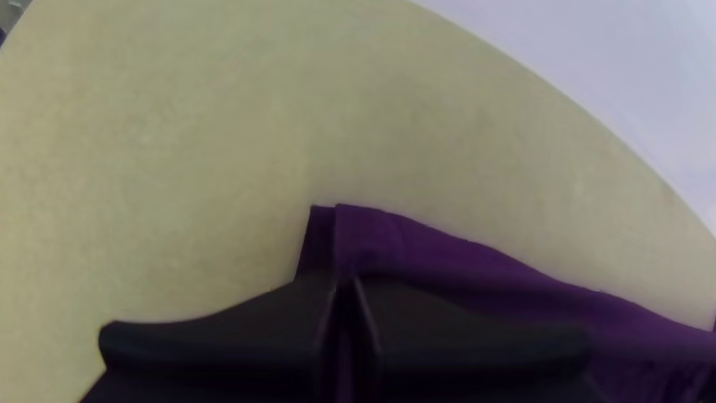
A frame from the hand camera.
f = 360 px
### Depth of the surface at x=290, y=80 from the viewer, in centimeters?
roughly 17.2 cm

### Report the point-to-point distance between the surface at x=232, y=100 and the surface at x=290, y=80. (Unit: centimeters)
roughly 3.1 cm

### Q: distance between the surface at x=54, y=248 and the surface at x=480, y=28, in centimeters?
roughly 41.9 cm

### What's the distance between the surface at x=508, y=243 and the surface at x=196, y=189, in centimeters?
roughly 17.2 cm

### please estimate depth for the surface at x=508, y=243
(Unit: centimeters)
roughly 19.7 cm

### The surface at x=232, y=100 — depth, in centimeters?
roughly 16.1 cm

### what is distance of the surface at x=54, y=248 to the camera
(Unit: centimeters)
roughly 12.2 cm

